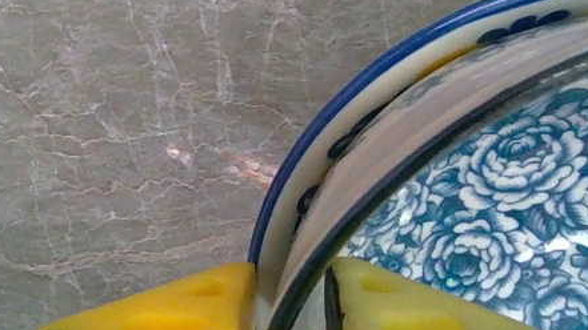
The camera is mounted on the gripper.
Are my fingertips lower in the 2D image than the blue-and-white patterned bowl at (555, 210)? yes
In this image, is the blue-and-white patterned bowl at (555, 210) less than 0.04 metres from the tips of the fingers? no
